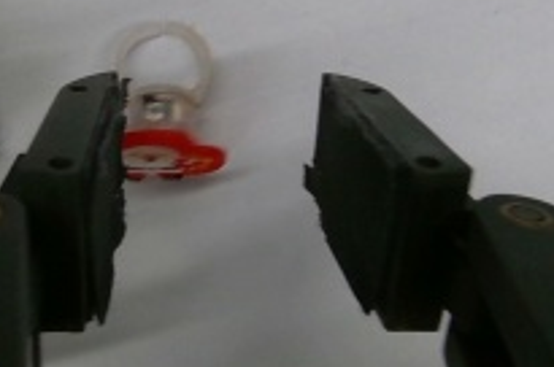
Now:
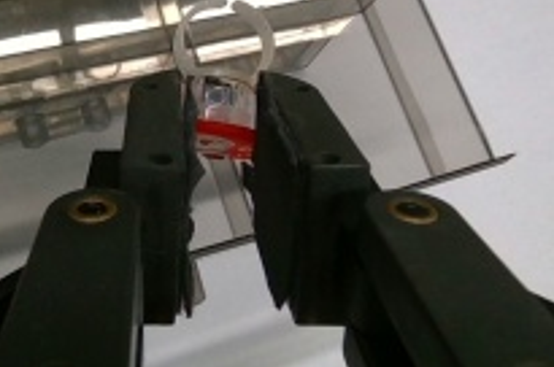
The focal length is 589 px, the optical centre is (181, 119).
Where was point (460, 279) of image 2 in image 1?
on the gripper
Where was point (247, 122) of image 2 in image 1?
on the gripper
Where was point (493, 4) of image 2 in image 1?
out of view
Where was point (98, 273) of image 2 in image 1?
on the gripper
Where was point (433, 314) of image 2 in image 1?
on the gripper
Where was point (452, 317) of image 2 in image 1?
on the gripper
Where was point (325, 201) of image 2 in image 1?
on the gripper
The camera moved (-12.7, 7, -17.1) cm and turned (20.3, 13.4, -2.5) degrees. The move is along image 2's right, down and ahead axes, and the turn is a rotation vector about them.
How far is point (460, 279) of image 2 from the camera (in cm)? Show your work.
In image 1: it moves with the camera, so can't triangulate
Depth ≈ 6.3 cm
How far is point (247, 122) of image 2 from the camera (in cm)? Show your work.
In image 1: it moves with the camera, so can't triangulate
Depth ≈ 10.2 cm
